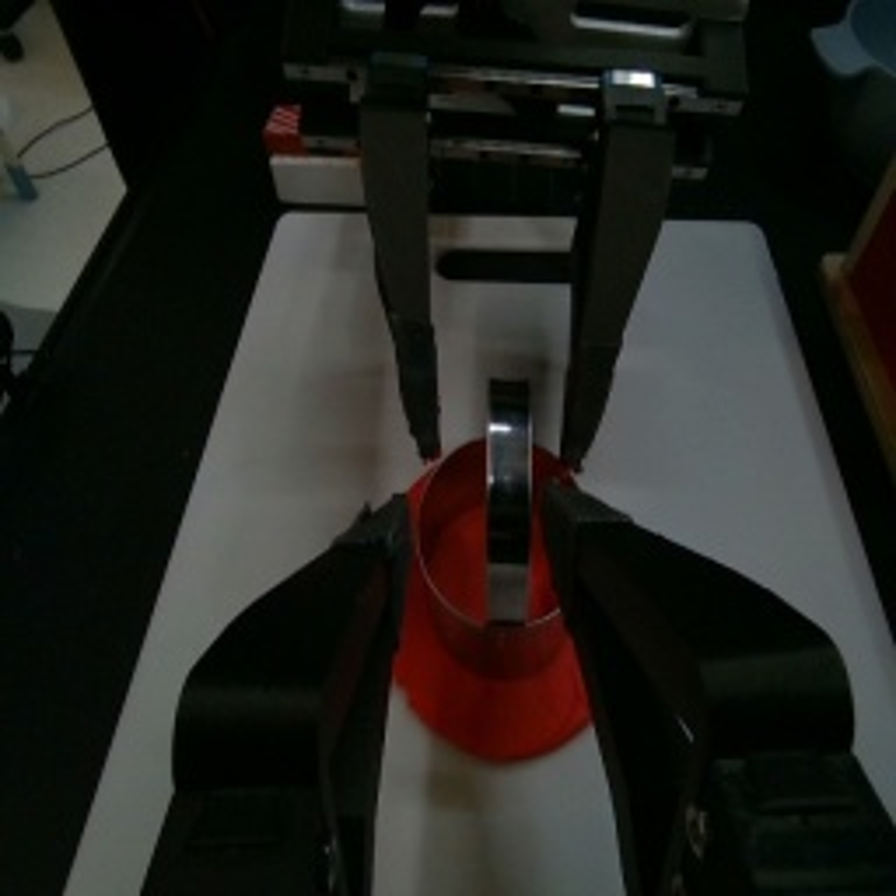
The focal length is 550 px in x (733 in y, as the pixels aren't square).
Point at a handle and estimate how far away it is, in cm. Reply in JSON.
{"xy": [502, 474], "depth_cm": 15.6}
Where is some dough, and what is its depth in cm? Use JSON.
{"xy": [488, 687], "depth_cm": 19.3}
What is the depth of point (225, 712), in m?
0.07
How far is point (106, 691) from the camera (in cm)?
20.2
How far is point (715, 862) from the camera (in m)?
0.07
